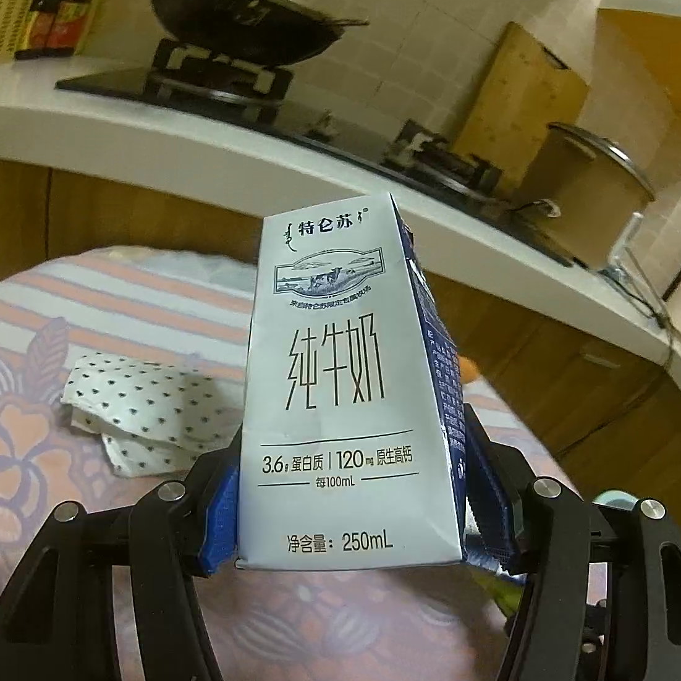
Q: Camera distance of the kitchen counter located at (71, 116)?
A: 20.0 cm
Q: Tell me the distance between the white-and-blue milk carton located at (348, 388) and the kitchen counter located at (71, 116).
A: 30.6 cm
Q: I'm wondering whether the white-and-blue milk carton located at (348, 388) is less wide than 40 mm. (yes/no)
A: no
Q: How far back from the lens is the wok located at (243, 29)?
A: 34.3 cm
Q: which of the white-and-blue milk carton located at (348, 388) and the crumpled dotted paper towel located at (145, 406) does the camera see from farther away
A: the crumpled dotted paper towel
